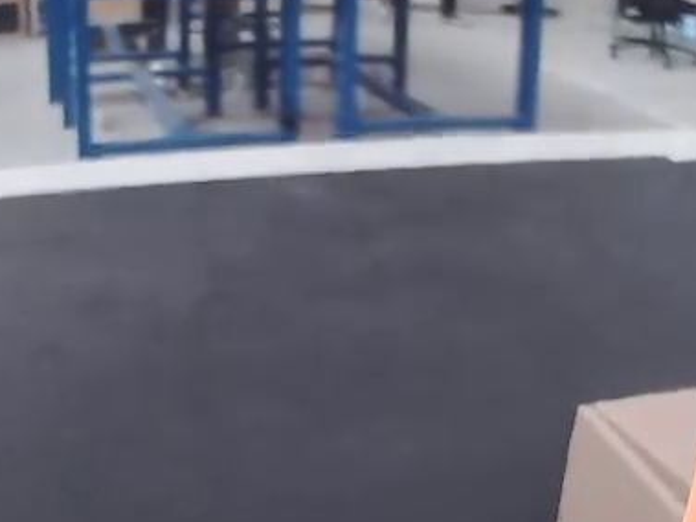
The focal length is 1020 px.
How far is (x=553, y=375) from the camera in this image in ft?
2.040

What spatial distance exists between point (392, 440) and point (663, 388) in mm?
189

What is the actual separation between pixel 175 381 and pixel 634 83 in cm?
550.4

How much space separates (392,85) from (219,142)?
146.4 centimetres

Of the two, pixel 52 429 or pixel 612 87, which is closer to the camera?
pixel 52 429

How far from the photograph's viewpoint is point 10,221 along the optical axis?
2.842 feet

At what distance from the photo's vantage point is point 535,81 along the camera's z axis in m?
3.764

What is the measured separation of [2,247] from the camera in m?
0.803

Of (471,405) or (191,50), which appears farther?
(191,50)

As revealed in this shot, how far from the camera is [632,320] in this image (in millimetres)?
710

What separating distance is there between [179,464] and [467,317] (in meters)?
0.264

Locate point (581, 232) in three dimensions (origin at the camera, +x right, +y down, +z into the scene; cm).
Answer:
(20.8, -2.6, 88.2)

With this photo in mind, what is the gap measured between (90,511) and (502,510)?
0.201 m

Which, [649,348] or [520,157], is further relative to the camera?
[520,157]

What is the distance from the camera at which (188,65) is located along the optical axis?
4.844 m

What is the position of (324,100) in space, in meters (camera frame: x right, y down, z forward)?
(-0.106, -0.732, 4.581)

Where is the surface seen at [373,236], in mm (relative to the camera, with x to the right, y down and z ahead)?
(21, -21, 851)

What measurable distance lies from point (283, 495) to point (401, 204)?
477 millimetres

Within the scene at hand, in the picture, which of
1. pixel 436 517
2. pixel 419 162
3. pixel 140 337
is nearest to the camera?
pixel 436 517

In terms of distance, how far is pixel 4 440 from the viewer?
0.523 metres

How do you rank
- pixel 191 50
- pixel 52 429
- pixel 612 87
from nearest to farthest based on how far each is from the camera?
pixel 52 429
pixel 191 50
pixel 612 87

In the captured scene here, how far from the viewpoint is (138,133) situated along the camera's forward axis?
13.064ft

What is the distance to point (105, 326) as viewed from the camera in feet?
2.195
